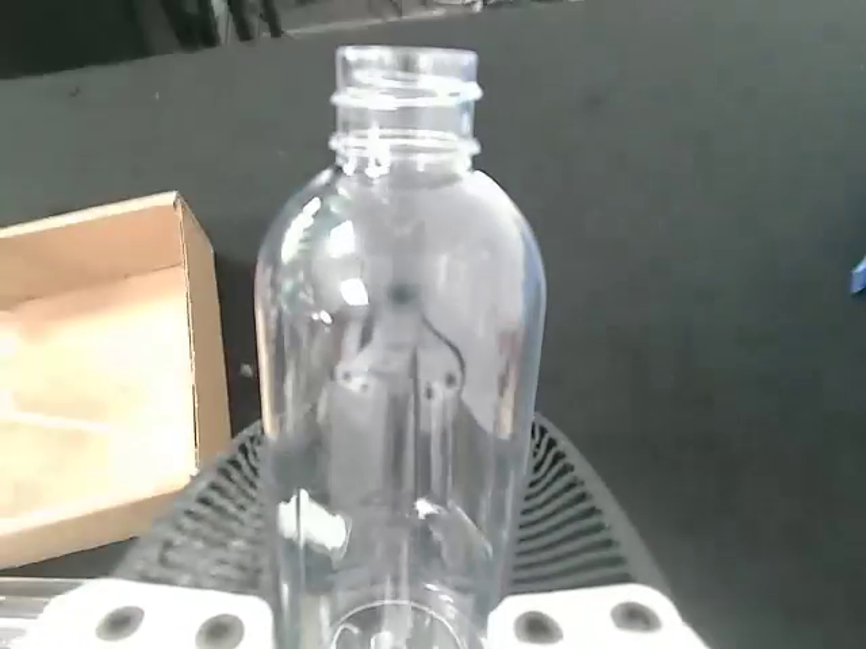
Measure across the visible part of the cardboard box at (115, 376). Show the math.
Real size: about 15.9 cm
Edge pixels: (115, 204), (115, 540)
Size in the image = 540 - 204 = 336 px
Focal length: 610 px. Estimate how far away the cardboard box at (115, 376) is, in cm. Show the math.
Distance = focal length * real size / size in the image = 610 * 15.9 / 336 = 28.9 cm
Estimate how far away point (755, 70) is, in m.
0.365
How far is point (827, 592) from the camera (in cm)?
23.9
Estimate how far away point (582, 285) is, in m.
0.310
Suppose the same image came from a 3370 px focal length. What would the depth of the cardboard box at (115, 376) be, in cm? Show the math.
Distance = focal length * real size / size in the image = 3370 * 15.9 / 336 = 159.5 cm
